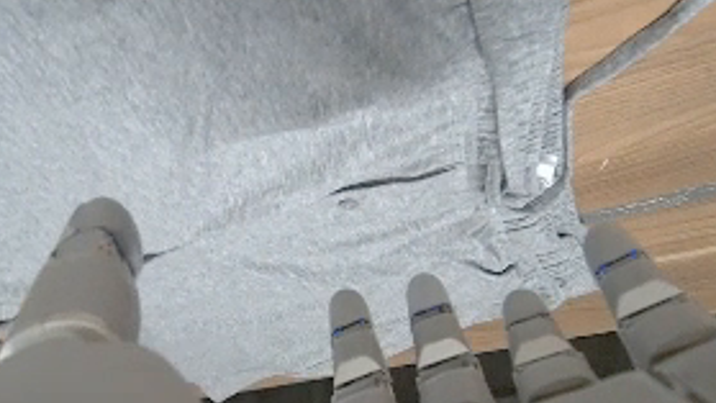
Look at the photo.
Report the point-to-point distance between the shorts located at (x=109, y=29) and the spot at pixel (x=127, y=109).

41 mm

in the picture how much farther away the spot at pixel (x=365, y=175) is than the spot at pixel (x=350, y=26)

69 mm

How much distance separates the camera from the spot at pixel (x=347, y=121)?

267 mm

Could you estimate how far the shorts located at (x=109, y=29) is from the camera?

241 mm

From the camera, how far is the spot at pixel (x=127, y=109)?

273 mm

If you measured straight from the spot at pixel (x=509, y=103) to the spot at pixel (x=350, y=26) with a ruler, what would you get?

74 mm

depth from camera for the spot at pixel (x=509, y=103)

258 mm

